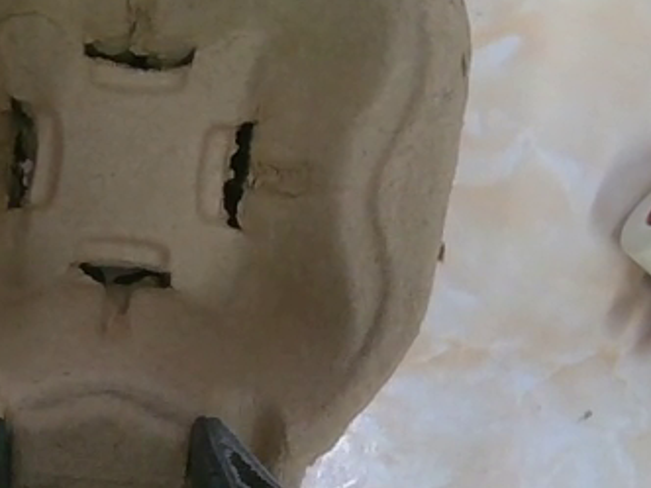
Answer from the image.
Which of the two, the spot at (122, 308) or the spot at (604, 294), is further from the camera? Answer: The spot at (604, 294).
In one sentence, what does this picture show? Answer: It shows a brown molded pulp tray with slots cut in it, lying on a pale marbled surface, with dark gripper fingers at the bottom edge.
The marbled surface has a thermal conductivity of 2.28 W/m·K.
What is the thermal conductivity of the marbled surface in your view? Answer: 2.28 W/m·K
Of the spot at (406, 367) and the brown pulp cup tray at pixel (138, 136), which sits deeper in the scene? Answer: I think the spot at (406, 367).
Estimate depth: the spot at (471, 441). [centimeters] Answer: Estimated at 24.0 cm.
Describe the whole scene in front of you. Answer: A brown molded pulp tray with four dark, ragged slots around a flat middle fills the left and centre of my view. It rests on a shiny cream and white marbled surface, and part of a pale object with a bit of red shows at the right edge. The dark tips of my gripper are visible at the bottom.
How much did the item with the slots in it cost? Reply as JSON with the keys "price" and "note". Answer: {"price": null, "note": "The price can't be told from the photo."}
